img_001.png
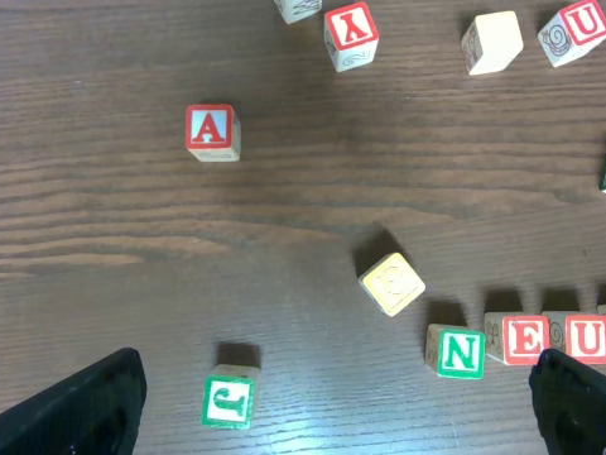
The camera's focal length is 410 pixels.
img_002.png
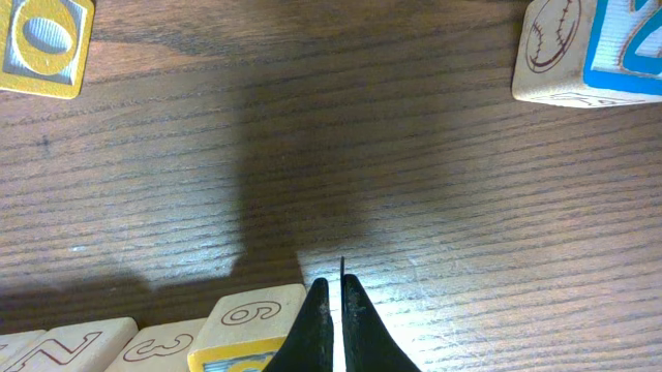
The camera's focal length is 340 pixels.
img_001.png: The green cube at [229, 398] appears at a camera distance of 252 millimetres.
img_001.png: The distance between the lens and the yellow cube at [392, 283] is 257 millimetres.
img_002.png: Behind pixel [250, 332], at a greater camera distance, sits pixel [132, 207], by 22 millimetres.
